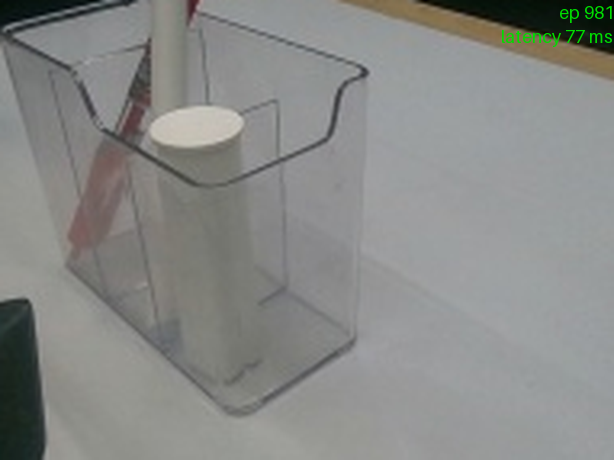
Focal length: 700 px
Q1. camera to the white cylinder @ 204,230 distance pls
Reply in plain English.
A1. The depth of the white cylinder @ 204,230 is 7.3 in.

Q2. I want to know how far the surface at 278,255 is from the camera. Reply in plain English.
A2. The surface at 278,255 has a depth from the camera of 8.0 in.

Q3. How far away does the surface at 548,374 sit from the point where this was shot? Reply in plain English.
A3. The distance between the camera and the surface at 548,374 comes out to 9.6 in.

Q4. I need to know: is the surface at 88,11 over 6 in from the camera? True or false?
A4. True.

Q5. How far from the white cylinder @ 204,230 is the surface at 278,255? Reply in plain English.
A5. The segment joining the surface at 278,255 and the white cylinder @ 204,230 has a length of 1.1 in.

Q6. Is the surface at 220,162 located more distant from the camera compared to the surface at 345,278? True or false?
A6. False.

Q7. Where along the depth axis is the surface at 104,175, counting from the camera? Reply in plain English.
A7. The z-distance from the camera to the surface at 104,175 is 8.7 in.

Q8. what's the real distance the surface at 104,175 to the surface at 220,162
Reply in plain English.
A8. The surface at 220,162 lies at a distance from the surface at 104,175 of about 1.9 in.

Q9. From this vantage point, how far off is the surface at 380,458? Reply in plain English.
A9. Looking through the camera, the surface at 380,458 is about 8.3 in away.

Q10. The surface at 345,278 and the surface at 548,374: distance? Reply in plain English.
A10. A string stretched from the surface at 345,278 to the surface at 548,374 would measure 3.1 in.

